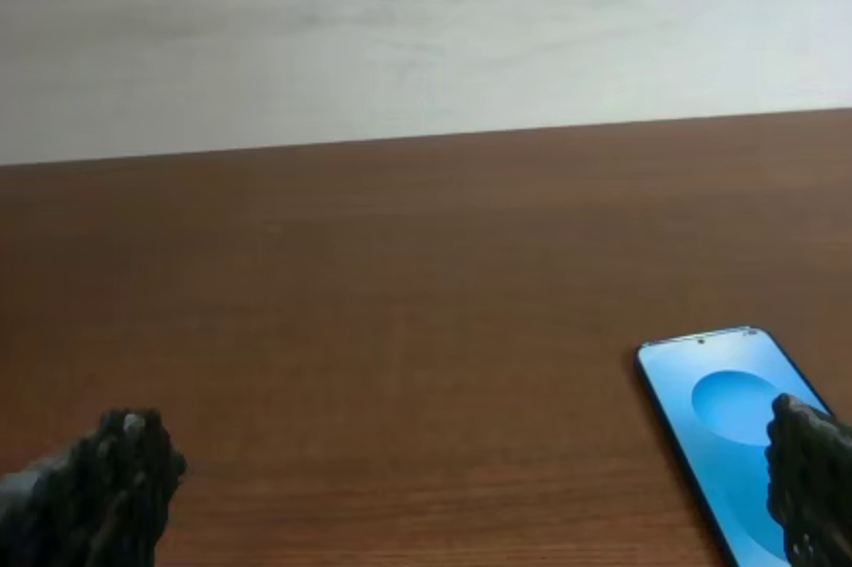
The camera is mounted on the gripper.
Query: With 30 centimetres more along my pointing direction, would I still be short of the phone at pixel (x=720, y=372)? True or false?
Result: false
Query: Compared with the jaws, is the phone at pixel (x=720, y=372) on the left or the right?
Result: right
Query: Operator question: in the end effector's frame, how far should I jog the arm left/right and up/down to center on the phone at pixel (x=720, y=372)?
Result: right: 12.5 centimetres, down: 14.2 centimetres
